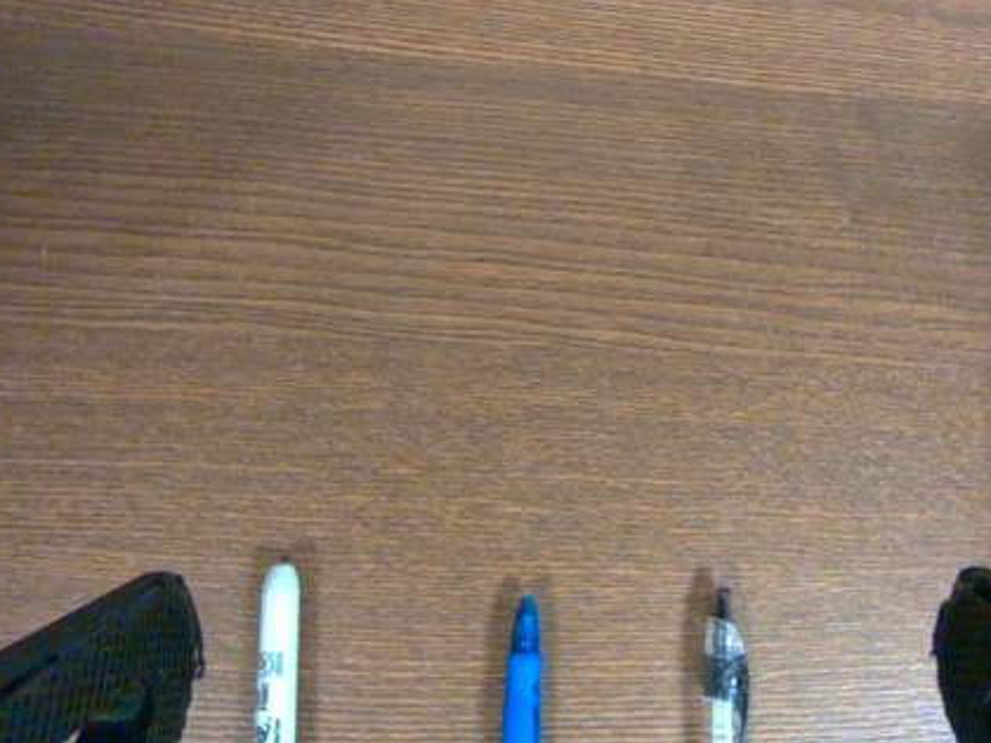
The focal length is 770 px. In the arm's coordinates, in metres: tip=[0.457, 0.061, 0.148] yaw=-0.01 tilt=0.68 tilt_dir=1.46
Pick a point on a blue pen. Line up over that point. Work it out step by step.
Blue pen: pixel (522, 671)
Where the gripper would land: (535, 550)
Error right in the picture ~ -0.003 m
Error up in the picture ~ -0.035 m
Picture right, in the arm's axes = (cos(yaw), sin(yaw)) = (cos(-0.01), sin(-0.01)) = (1.000, -0.010)
Picture up, in the arm's axes = (-sin(yaw), cos(yaw)) = (0.010, 1.000)
Move = error right * picture right + error up * picture up = -0.003 * (1.000, -0.010) + (-0.035) * (0.010, 1.000) = (-0.003, -0.035) m
New position = tip + move = (0.457, 0.061) + (-0.003, -0.035) = (0.454, 0.026) m
Distance to move = sqrt((-0.003)**2 + (-0.035)**2) = 0.035 m
Lined up to begin with (within 0.02 m)? 0.035 >= 0.02, so no
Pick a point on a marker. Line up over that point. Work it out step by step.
Marker: pixel (281, 583)
Where the gripper would land: (535, 550)
Error right in the picture ~ -0.077 m
Error up in the picture ~ -0.011 m
Picture right, in the arm's axes = (cos(yaw), sin(yaw)) = (cos(-0.01), sin(-0.01)) = (1.000, -0.010)
Picture up, in the arm's axes = (-sin(yaw), cos(yaw)) = (0.010, 1.000)
Move = error right * picture right + error up * picture up = -0.077 * (1.000, -0.010) + (-0.011) * (0.010, 1.000) = (-0.077, -0.010) m
New position = tip + move = (0.457, 0.061) + (-0.077, -0.010) = (0.380, 0.051) m
Distance to move = sqrt((-0.077)**2 + (-0.010)**2) = 0.078 m
Lined up to begin with (within 0.02 m)? 0.078 >= 0.02, so no
